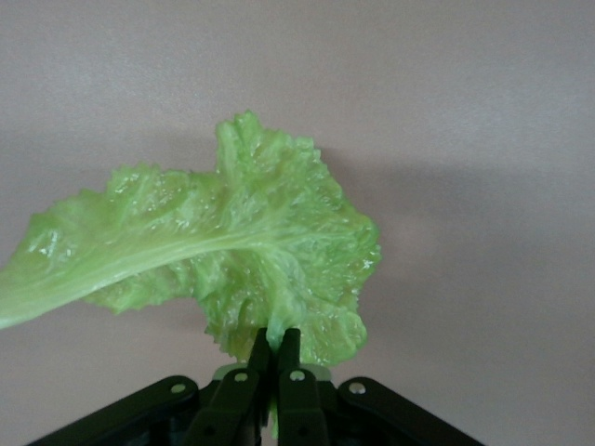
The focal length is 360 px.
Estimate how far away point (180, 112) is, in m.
0.214
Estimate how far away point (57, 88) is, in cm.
20.7
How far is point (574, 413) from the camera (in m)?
0.282
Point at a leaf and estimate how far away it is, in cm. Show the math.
Position in the image: (224, 251)
Opposite edges: (47, 210), (379, 253)
Size in the image = sqrt((379 - 47)**2 + (253 - 210)**2) = 335 px
Real size ~ 13.2 cm
Distance from the camera = focal length * real size / size in the image = 360 * 13.2 / 335 = 14.2 cm
